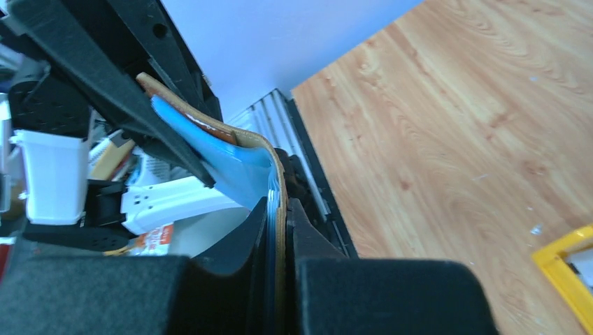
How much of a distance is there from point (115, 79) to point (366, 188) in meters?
0.430

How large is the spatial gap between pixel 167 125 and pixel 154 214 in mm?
327

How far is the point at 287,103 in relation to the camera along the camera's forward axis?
71.7cm

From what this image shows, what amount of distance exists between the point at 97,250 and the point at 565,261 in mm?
592

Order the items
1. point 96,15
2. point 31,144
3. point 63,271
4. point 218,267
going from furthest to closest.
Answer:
1. point 31,144
2. point 96,15
3. point 218,267
4. point 63,271

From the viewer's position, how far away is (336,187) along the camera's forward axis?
0.543 metres

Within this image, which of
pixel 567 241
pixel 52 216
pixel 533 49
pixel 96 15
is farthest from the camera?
pixel 533 49

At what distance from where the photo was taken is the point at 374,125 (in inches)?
21.87

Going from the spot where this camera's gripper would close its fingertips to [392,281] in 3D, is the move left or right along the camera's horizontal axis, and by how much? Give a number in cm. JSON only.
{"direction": "right", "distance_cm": 1.7}

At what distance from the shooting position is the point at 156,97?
5.65 inches

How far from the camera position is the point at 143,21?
0.502ft

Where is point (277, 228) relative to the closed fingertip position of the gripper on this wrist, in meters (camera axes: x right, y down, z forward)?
(0.000, 0.002, -0.045)

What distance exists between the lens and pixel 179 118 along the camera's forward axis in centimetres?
13.8

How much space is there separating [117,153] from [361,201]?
624mm

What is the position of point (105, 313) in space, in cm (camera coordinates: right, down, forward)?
(-1.9, 1.5, 3.0)

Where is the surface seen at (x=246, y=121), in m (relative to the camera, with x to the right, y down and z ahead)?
(-0.117, -0.110, 0.744)

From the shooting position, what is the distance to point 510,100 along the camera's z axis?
1.483 ft

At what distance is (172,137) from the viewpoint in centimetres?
15.0

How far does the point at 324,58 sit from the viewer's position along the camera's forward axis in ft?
2.310

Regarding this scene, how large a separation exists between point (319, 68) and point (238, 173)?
634 millimetres

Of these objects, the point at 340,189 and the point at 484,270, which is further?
the point at 340,189

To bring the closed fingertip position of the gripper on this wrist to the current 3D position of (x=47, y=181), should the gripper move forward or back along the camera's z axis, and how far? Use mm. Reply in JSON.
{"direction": "forward", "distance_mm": 174}

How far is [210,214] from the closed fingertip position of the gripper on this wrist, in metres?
0.558

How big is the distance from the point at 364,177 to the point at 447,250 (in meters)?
0.171

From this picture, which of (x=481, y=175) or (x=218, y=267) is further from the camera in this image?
(x=481, y=175)

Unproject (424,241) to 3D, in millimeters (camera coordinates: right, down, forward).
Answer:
(189, 111, 434)

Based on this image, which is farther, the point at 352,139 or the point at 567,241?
the point at 352,139
